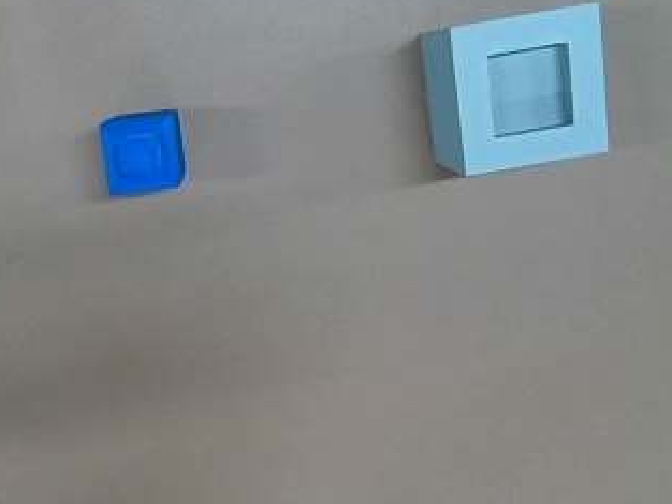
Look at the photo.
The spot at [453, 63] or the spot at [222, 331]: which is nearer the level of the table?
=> The spot at [222, 331].
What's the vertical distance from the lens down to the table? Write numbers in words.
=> Fifty-nine centimetres.
